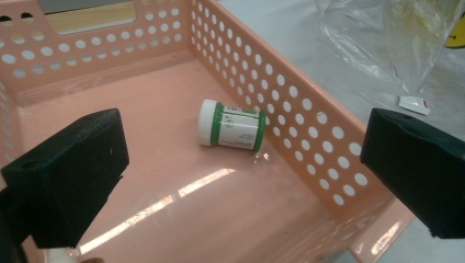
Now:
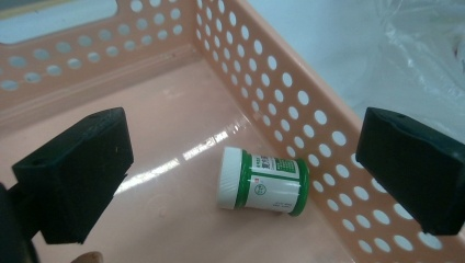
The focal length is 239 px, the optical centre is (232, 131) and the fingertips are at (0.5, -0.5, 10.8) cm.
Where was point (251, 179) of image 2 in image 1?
[221, 120]
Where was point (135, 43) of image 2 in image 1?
[146, 44]
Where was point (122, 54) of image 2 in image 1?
[135, 51]
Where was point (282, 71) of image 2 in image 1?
[254, 54]
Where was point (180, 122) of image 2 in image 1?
[175, 97]
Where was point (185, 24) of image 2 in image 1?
[183, 34]
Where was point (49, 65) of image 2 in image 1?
[85, 54]
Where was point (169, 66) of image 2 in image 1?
[170, 63]
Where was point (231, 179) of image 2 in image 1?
[207, 120]
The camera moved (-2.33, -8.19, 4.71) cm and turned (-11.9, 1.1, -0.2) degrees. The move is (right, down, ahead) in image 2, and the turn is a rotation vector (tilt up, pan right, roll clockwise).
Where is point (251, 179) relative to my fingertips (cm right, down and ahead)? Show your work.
Same point in image 1: (221, 120)
Lens distortion: small
With the camera's turn undone = (221, 120) rotated by (11.9, -1.1, 0.2) degrees = (216, 69)
Parallax in y = 69 - 179 = -110 px
Pixels from centre = 69 - 131 = -62 px
Depth = (focal length × move down - pixels from centre × move ahead) / parallax = (239 × (-8.19) - (-62) × 4.71) / (-110) = (-1957.41 - (-292.02)) / (-110) = -1665.39 / (-110) = 15.1 cm
Right of the camera = (x - centre x) × depth / focal length = (251 - 232) × 15.1 / 239 = 1.2 cm
Down from the camera = (y - centre y) × depth / focal length = (179 - 131) × 15.1 / 239 = 3.0 cm
From the fingertips = (right, down, depth) - fingertips = (1.2, 3.0, 15.1) - (0.5, -0.5, 10.8) = (0.7, 3.5, 4.3) cm
Would closing now pinch that exact spot? no
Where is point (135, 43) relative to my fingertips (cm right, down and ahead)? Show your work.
Same point in image 1: (146, 44)
Lens distortion: small
With the camera's turn undone = (146, 44) rotated by (11.9, -1.1, 0.2) degrees = (132, -19)
Parallax in y = -19 - 43 = -62 px
Pixels from centre = -19 - 131 = -150 px
Depth = (focal length × move down - pixels from centre × move ahead) / parallax = (239 × (-8.19) - (-150) × 4.71) / (-62) = (-1957.41 - (-706.5)) / (-62) = -1250.91 / (-62) = 20.2 cm
Right of the camera ≈ -8.3 cm
Down from the camera ≈ -7.6 cm
From the fingertips = (right, down, depth) - fingertips = (-8.3, -7.6, 20.2) - (0.5, -0.5, 10.8) = (-8.8, -7.1, 9.4) cm
Would closing now pinch that exact spot? no
